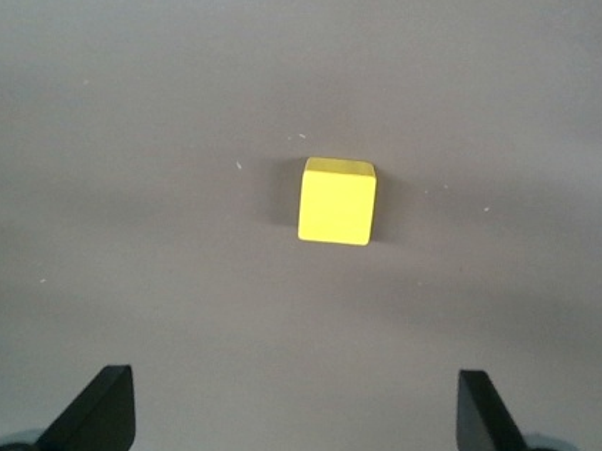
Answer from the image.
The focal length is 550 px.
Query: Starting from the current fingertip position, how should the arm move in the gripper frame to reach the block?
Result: Right 1.3 centimeters, up 2.2 centimeters, forward 21.5 centimeters
